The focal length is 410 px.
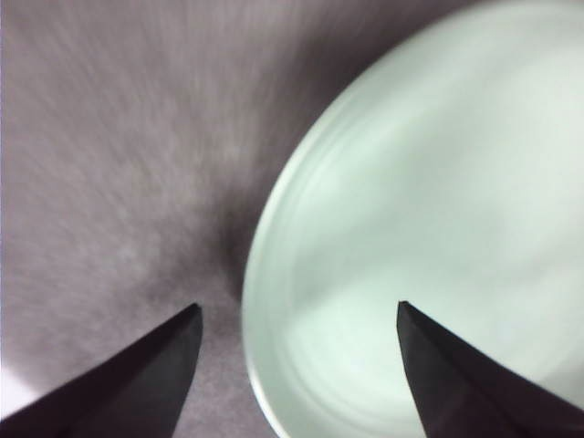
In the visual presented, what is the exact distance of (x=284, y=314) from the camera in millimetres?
163

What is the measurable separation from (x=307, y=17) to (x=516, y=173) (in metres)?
0.108

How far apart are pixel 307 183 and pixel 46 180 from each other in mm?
84

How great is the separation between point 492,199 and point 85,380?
0.161 metres

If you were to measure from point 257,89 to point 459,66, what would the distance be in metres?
0.069

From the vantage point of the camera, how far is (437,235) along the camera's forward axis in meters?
0.175

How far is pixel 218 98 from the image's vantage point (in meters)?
0.136

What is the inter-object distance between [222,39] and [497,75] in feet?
0.318

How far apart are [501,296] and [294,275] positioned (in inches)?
3.95

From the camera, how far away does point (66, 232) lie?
0.452 ft

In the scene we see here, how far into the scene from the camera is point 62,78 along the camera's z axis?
4.87 inches

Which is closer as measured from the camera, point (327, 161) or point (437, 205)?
point (327, 161)

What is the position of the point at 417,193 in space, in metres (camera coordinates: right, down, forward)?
(0.047, -0.010, 0.164)

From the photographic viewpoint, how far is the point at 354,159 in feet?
0.489

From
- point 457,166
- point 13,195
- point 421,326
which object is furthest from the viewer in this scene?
point 457,166

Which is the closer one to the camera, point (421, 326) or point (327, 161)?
point (421, 326)

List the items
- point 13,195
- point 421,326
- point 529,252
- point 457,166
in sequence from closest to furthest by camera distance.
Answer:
point 421,326
point 13,195
point 457,166
point 529,252

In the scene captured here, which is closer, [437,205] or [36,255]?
[36,255]

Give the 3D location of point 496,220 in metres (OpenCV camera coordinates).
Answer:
(0.086, 0.001, 0.180)

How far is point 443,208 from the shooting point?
171 mm

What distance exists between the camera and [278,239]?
151mm

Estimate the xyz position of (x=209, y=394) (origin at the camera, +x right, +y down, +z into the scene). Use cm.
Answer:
(-3.7, 7.3, 17.1)

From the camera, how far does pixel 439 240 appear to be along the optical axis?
6.92 inches
